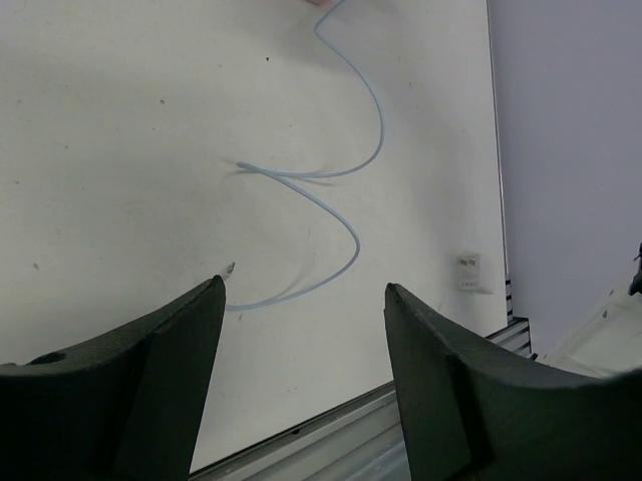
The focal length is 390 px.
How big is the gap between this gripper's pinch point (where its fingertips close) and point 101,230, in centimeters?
18.1

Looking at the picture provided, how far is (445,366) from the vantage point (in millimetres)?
77

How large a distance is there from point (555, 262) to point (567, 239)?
0.149 ft

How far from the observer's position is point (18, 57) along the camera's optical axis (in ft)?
0.768

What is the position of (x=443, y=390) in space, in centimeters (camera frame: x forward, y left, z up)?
(7.8, -2.5, -3.0)

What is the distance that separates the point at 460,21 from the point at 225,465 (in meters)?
0.695

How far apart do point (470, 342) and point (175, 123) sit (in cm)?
27.9

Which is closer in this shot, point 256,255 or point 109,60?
point 109,60

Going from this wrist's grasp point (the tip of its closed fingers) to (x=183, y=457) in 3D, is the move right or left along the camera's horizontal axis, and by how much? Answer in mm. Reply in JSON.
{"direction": "left", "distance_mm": 32}

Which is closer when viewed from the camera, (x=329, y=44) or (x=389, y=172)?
(x=329, y=44)

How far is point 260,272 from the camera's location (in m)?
0.347

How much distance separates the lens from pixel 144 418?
0.084 m

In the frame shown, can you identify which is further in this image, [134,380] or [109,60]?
[109,60]

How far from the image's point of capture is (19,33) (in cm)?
23.5

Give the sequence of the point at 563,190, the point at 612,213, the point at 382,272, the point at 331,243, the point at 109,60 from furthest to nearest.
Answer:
1. the point at 563,190
2. the point at 612,213
3. the point at 382,272
4. the point at 331,243
5. the point at 109,60

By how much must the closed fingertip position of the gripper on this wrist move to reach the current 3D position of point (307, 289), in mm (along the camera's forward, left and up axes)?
(234, 6, -27)

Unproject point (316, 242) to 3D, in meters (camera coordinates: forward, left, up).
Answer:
(0.394, 0.003, 0.001)

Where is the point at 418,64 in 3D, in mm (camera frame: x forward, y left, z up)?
(536, -136, 246)

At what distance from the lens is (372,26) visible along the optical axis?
1.540 ft

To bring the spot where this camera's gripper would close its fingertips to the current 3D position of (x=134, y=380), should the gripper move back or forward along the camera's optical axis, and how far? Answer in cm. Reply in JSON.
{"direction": "back", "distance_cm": 6.9}

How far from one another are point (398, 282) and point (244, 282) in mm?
220

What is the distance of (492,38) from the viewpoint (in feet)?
2.422

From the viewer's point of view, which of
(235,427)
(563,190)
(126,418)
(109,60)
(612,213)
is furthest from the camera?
(563,190)

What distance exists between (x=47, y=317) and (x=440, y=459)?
24.9 centimetres

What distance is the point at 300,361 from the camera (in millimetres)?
373

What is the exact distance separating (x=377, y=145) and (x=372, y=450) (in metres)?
0.349

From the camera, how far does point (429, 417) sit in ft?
0.290
